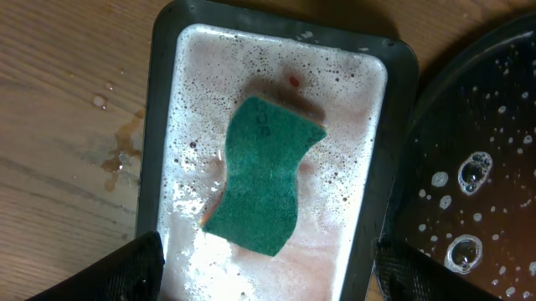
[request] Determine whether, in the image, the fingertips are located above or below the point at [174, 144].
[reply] In the image, the fingertips are below the point at [174, 144].
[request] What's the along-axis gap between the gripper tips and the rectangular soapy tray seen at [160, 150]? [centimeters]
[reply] I'd say 12.2 cm.
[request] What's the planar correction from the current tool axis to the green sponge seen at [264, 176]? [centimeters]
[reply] It's 0.4 cm to the left and 3.9 cm down.
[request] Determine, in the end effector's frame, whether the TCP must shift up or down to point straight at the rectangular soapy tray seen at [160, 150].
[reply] Move down.
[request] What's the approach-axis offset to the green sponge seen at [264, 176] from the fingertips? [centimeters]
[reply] Close to 11.0 cm.
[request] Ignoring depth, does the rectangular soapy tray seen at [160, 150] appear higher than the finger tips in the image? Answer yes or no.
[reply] Yes.
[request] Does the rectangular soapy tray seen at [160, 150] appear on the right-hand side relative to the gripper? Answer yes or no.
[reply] no
